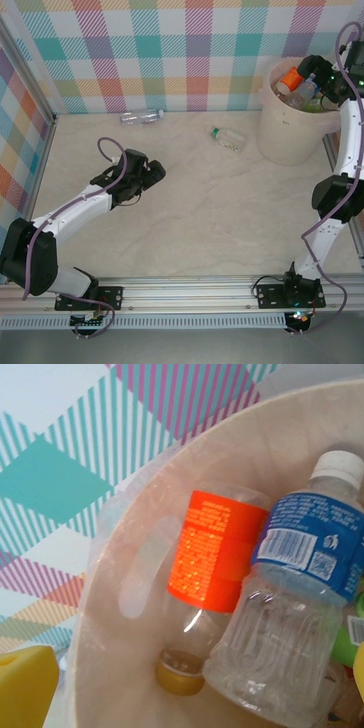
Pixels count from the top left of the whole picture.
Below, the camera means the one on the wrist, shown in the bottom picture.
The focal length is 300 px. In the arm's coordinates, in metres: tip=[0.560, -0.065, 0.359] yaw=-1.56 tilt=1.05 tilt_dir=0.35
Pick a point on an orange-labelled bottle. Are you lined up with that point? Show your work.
Orange-labelled bottle: pixel (218, 561)
Spot straight below the gripper: (276, 676)
Offset right in the picture ≈ -0.030 m
Offset up in the picture ≈ 0.071 m
Picture right, in the arm's axes = (cos(yaw), sin(yaw)) = (cos(-1.56), sin(-1.56)) = (0.011, -1.000)
Picture up, in the arm's axes = (-sin(yaw), cos(yaw)) = (1.000, 0.011)
Move = offset right × picture right + offset up × picture up = -0.030 × (0.011, -1.000) + 0.071 × (1.000, 0.011) = (0.071, 0.031) m
Goal = tip + move = (0.560, -0.065) + (0.071, 0.031) = (0.631, -0.034) m
Distance to move = √(0.071² + 0.031²) = 0.077 m
Lined up (within 0.02 m)? 0.077 ≥ 0.02, so no
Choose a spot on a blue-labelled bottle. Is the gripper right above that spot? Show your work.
Blue-labelled bottle: pixel (309, 553)
Spot straight below the gripper: (276, 676)
Offset right in the picture ≈ 0.028 m
Offset up in the picture ≈ 0.058 m
Picture right, in the arm's axes = (cos(yaw), sin(yaw)) = (cos(-1.56), sin(-1.56)) = (0.011, -1.000)
Picture up, in the arm's axes = (-sin(yaw), cos(yaw)) = (1.000, 0.011)
Move = offset right × picture right + offset up × picture up = 0.028 × (0.011, -1.000) + 0.058 × (1.000, 0.011) = (0.058, -0.027) m
Goal = tip + move = (0.560, -0.065) + (0.058, -0.027) = (0.618, -0.092) m
Distance to move = √(0.058² + (-0.027)²) = 0.064 m
Lined up (within 0.02 m)? 0.064 ≥ 0.02, so no
